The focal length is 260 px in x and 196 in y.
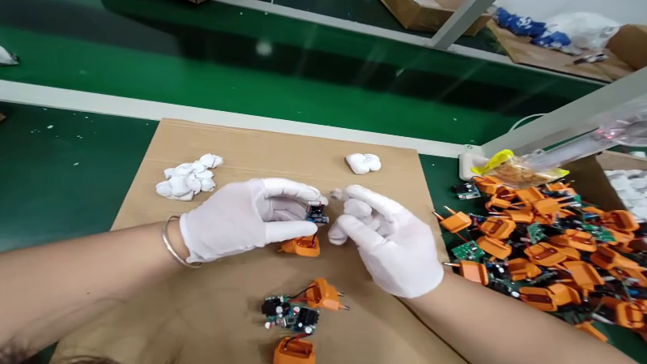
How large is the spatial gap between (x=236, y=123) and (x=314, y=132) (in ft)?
0.360

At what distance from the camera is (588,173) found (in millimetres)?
488

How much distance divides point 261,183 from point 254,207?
2.8 centimetres

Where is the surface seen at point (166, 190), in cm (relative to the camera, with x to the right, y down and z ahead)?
(-16.5, 1.1, 25.5)

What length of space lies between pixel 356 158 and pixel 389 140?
0.287ft

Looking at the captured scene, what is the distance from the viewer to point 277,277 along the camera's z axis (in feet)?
0.889

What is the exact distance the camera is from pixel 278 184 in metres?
0.226

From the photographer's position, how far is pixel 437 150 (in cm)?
44.7

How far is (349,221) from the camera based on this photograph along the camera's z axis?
0.251 metres

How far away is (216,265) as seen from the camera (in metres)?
0.263

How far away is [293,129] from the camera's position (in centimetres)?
35.6

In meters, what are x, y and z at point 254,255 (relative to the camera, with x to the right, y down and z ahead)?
(-0.075, 0.104, 0.278)

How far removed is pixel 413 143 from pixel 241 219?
33.5 centimetres

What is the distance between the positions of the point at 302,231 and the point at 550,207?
0.306m

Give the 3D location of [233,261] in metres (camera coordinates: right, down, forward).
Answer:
(-0.096, 0.110, 0.271)

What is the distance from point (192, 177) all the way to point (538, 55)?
1.110 metres

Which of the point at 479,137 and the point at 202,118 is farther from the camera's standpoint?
the point at 479,137

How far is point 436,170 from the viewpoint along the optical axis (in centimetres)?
42.7

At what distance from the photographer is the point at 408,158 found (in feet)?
1.359
